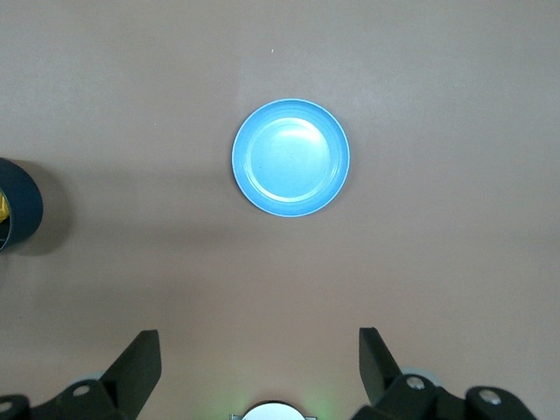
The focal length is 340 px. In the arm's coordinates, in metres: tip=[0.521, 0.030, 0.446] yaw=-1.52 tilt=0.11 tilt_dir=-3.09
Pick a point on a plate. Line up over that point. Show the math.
Plate: at (290, 155)
Going straight down, the gripper lands at: (273, 189)
Gap right in the picture ≈ 0.031 m
Gap up in the picture ≈ 0.059 m
Picture right, in the arm's axes = (cos(yaw), sin(yaw)) = (cos(-1.52), sin(-1.52)) = (0.051, -0.999)
Picture up, in the arm's axes = (-sin(yaw), cos(yaw)) = (0.999, 0.051)
Move = gap right × picture right + gap up × picture up = 0.031 × (0.051, -0.999) + 0.059 × (0.999, 0.051) = (0.061, -0.028) m
Goal = tip + move = (0.521, 0.030) + (0.061, -0.028) = (0.582, 0.002) m
Distance to move = √(0.061² + (-0.028)²) = 0.067 m
Lined up before the move (within 0.02 m)? 0.067 ≥ 0.02, so no
